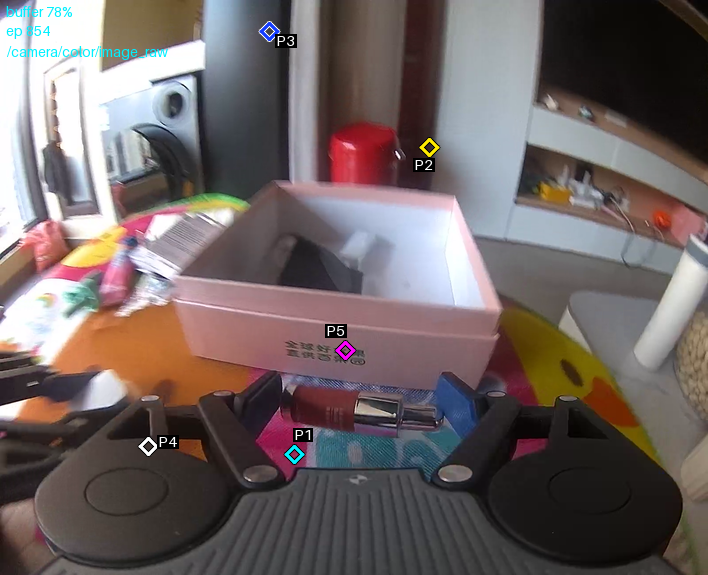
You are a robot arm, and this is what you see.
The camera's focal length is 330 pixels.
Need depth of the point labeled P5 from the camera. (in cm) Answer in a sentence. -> In this image, the depth of the point labeled P5 is roughly 19.4 cm.
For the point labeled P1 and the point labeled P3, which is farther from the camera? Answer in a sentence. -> Of the point labeled P1 and the point labeled P3, the camera is farther from the point labeled P3.
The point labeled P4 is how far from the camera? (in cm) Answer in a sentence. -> In camera coordinates, the point labeled P4 has a depth of 5.6 cm.
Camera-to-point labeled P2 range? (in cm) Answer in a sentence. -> The distance from the camera to the point labeled P2 is 150.6 cm.
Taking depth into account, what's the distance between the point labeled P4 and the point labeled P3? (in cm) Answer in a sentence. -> The Euclidean distance from the point labeled P4 to the point labeled P3 measures 125.9 cm.
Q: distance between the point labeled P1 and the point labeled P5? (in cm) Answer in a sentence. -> From the point labeled P1 to the point labeled P5 it is 6.8 cm.
